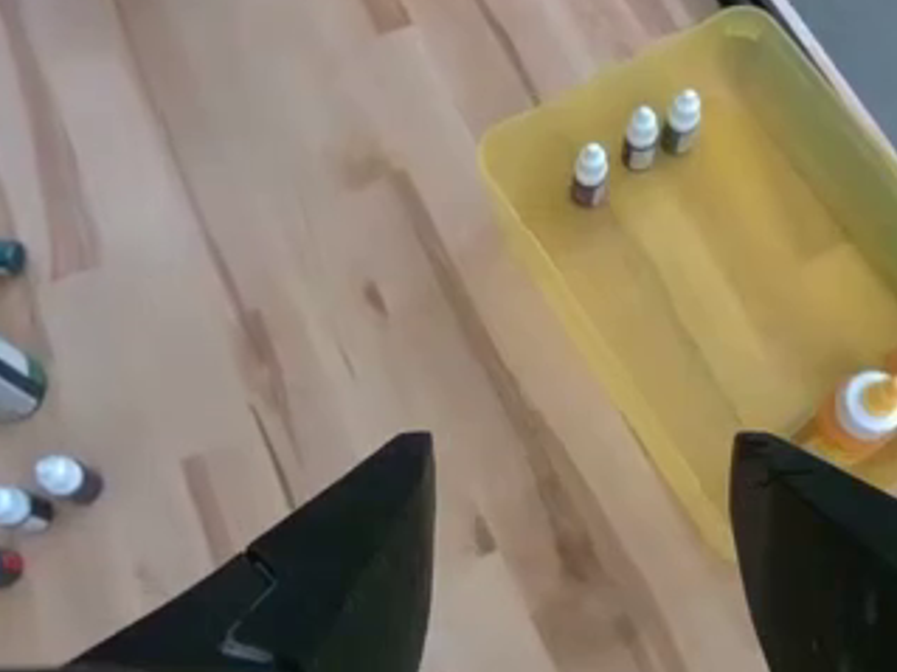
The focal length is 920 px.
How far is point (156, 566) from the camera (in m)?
0.456
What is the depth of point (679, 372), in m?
0.497
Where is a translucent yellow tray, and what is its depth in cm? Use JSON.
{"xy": [766, 260], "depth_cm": 52.1}
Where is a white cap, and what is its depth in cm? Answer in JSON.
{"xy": [591, 161], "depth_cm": 49.7}
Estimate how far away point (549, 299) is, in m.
0.509
